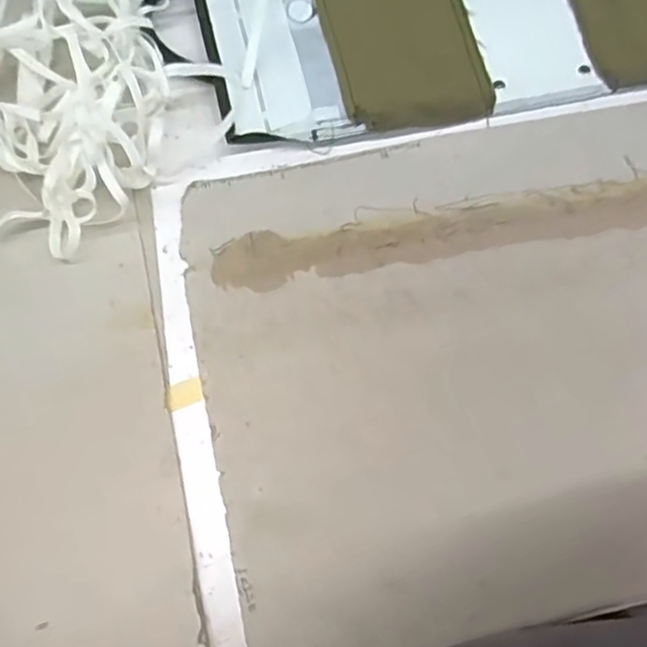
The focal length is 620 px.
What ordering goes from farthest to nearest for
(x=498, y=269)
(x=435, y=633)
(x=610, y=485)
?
(x=498, y=269)
(x=610, y=485)
(x=435, y=633)

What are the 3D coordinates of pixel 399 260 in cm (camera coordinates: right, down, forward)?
(5.6, -4.5, 46.5)

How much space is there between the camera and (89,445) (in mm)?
414

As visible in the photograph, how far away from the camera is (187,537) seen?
391mm

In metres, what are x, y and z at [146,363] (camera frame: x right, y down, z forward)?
(-0.124, 0.030, 0.434)

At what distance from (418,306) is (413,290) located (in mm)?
15

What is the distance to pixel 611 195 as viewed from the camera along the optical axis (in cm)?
48.8

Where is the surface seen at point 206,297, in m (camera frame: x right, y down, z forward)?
(-0.085, -0.018, 0.451)

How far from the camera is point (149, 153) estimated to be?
0.476m

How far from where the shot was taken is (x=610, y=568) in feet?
1.276

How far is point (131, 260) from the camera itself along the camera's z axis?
0.460 meters

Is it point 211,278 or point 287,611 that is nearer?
point 287,611

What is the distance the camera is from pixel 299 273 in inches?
18.10

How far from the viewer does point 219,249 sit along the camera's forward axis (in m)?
0.464

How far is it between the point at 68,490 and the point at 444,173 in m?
0.359

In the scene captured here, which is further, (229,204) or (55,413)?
(229,204)

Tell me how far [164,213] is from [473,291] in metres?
0.236

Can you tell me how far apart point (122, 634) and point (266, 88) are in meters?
0.406

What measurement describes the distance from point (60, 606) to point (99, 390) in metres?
0.141

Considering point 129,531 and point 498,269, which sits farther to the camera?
point 498,269

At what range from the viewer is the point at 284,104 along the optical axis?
1.631 ft

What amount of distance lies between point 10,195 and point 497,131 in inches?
14.98

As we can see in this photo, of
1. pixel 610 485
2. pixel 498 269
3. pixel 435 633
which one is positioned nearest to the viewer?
pixel 435 633
